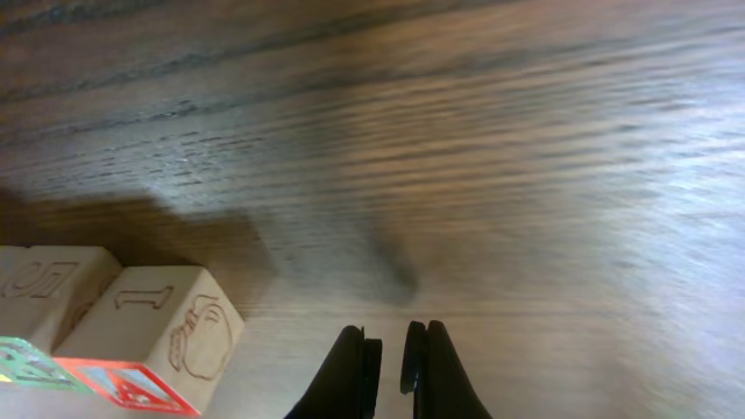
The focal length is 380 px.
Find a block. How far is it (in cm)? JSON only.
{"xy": [148, 348], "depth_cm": 9.3}
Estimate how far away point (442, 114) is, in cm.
6.8
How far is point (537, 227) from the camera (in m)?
0.080
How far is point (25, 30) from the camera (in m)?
0.071
